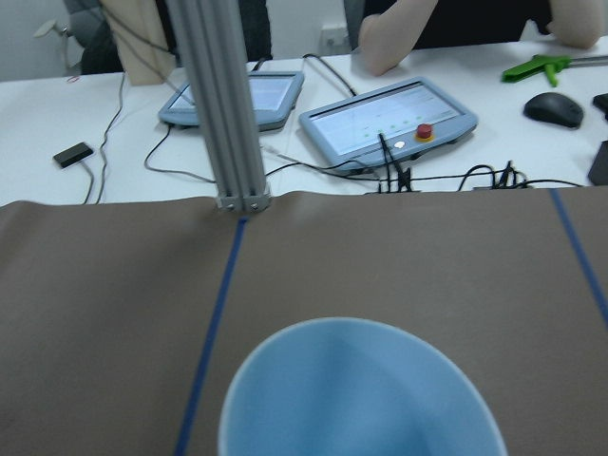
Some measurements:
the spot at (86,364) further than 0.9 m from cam no
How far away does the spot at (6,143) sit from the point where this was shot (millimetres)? 1023 mm, roughly.
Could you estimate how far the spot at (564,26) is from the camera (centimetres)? Its depth is about 99.4 cm.
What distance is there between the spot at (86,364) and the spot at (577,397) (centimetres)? Estimated: 46.7 cm.
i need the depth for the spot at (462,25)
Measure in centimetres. Roughly 108.5 cm from the viewpoint.
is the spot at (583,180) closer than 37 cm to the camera no
